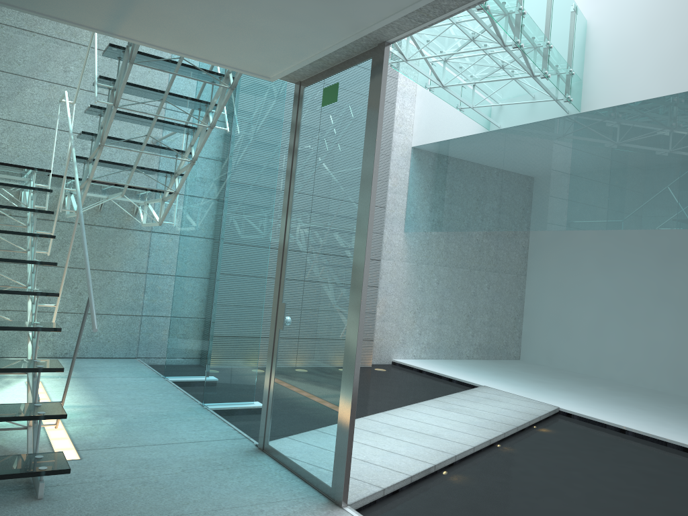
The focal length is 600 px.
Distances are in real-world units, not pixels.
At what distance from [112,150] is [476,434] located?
4.02m

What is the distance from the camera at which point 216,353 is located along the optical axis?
3970mm

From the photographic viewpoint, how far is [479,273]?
8099 mm

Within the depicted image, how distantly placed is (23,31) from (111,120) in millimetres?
2122

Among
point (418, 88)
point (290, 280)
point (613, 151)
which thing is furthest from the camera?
point (418, 88)

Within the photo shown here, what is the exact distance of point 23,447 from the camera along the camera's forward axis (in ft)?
9.54

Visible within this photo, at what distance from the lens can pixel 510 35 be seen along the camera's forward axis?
394cm

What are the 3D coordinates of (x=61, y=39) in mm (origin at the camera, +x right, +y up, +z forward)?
(-2523, 1763, 5318)

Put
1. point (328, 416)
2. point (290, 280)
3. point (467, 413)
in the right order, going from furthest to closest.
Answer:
point (467, 413)
point (290, 280)
point (328, 416)

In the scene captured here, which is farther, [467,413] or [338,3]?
[467,413]

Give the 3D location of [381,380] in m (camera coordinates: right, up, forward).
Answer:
(0.39, -1.46, 6.08)

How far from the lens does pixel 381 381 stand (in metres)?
6.01

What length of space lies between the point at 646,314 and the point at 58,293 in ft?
21.1

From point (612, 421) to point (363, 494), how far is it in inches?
119

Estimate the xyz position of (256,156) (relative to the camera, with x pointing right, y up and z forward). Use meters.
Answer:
(-0.56, 0.51, 3.77)

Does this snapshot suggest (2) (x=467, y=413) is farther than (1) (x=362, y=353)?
No

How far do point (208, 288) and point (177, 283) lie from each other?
729mm

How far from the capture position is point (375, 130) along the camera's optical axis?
2.64 metres

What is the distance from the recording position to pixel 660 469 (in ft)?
12.5

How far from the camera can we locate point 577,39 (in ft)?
17.2

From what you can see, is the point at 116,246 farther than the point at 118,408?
Yes

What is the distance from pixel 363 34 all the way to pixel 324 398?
1630mm

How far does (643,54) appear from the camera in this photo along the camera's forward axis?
4949 millimetres
